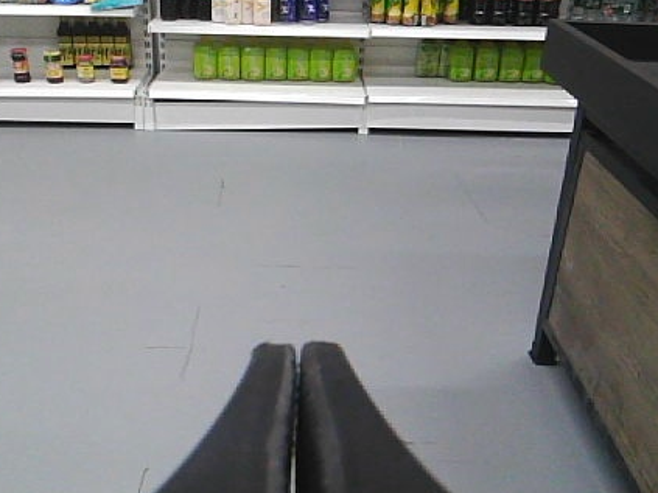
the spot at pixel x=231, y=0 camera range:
3.02m
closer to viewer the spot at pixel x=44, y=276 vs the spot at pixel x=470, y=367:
The spot at pixel x=470, y=367
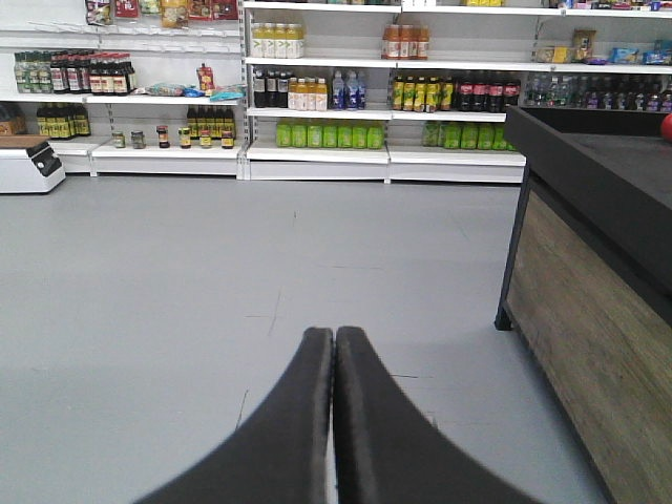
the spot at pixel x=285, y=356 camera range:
1.64m
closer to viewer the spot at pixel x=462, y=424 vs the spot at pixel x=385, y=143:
The spot at pixel x=462, y=424
